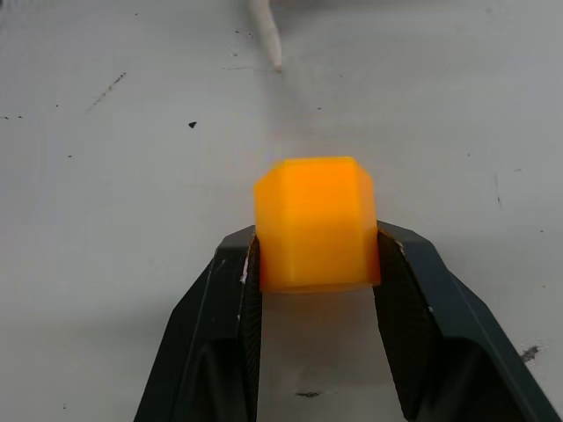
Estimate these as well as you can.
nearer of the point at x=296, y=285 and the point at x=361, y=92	the point at x=296, y=285
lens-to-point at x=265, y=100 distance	0.116 metres
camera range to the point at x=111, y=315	0.094 metres
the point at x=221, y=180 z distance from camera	0.107 metres
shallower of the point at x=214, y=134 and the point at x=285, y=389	the point at x=285, y=389
